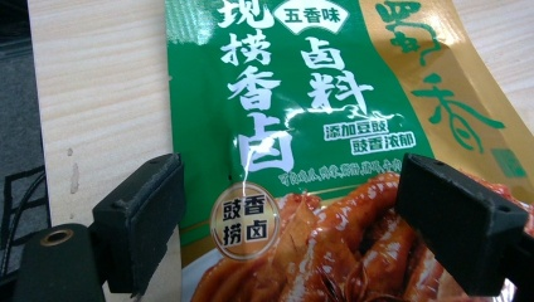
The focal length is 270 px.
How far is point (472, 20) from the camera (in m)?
0.17
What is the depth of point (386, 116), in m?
0.11
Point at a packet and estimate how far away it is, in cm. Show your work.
Position in the image: (323, 86)
Opposite edges: (173, 137), (514, 111)
Size in the image = √((514 − 173)² + (137 − 111)²) = 342 px
True size ≈ 16.2 cm
Distance from the camera = focal length × true size ÷ size in the image = 270 × 16.2 ÷ 342 = 12.8 cm
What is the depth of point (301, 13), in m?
0.14
